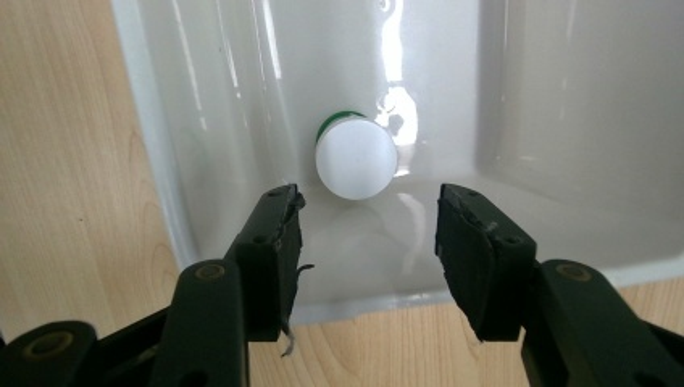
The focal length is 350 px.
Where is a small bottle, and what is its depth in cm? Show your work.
Location: (355, 158)
Edge pixels: (315, 155), (397, 155)
Span in pixels = 397 - 315 = 82 px
Physical span: about 3.9 cm
Distance = focal length * physical span / span in pixels = 350 * 3.9 / 82 = 16.6 cm
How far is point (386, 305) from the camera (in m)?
0.117
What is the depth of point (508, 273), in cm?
7.1
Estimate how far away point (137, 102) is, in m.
0.092
